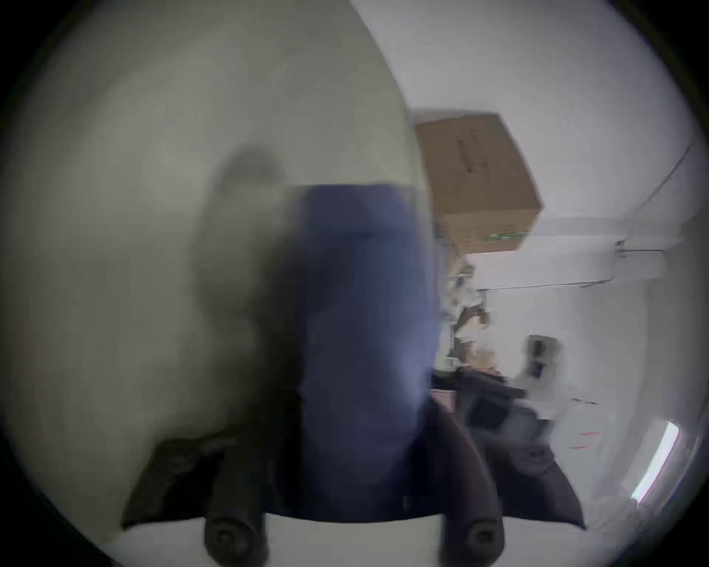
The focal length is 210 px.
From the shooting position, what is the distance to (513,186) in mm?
620

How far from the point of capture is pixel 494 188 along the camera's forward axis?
659 millimetres

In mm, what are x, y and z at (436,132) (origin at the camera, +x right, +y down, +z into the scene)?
(391, -726, 784)

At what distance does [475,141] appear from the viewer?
27.50 inches

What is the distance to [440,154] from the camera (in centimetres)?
77.0

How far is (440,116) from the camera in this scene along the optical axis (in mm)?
781

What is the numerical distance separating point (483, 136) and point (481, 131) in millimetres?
33

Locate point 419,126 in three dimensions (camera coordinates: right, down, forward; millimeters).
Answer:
(323, -796, 828)

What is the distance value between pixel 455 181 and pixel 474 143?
9.60 inches

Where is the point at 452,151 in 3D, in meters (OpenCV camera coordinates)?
(0.432, -0.591, 0.747)

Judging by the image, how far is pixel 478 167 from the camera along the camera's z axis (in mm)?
693

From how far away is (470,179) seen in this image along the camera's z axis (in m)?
0.707

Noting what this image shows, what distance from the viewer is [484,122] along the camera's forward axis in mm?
678

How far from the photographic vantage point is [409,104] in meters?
0.847
